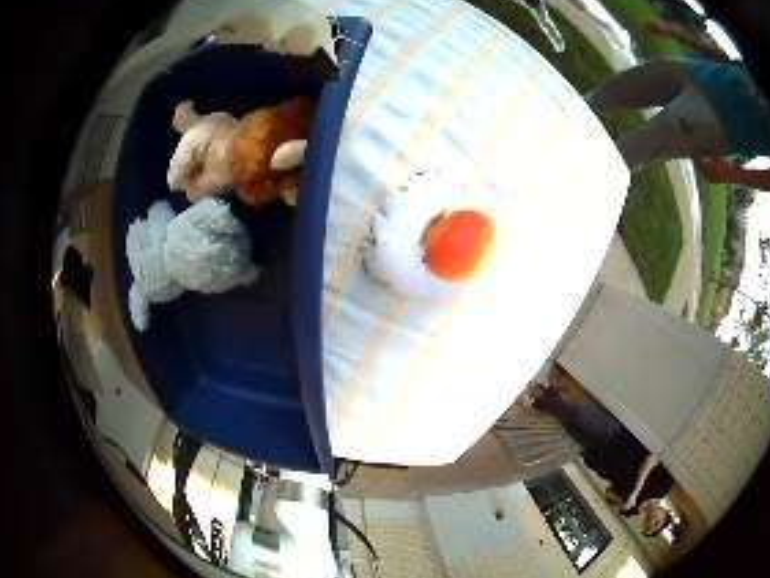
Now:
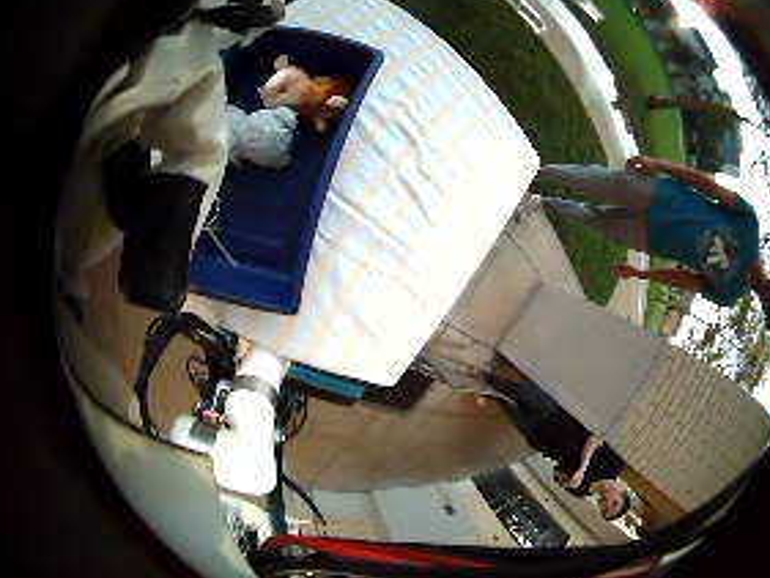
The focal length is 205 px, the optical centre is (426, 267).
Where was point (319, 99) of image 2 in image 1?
[255, 167]
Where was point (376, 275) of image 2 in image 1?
[429, 388]
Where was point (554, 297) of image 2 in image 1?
[617, 300]
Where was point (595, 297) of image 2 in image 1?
[657, 296]
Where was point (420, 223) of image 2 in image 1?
[488, 314]
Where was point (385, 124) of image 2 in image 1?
[409, 162]
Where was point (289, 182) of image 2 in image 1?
[273, 297]
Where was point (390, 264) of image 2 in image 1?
[447, 373]
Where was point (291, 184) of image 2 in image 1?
[278, 300]
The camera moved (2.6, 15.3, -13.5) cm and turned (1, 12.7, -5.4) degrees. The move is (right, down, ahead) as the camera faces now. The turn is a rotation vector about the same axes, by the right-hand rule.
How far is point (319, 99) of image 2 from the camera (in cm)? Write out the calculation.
Same point in image 1: (255, 167)
Lens distortion: too large to triangulate
Estimated depth ≈ 20.3 cm
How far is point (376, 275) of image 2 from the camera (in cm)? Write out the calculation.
Same point in image 1: (429, 388)
Lens distortion: too large to triangulate
Estimated depth ≈ 38.5 cm
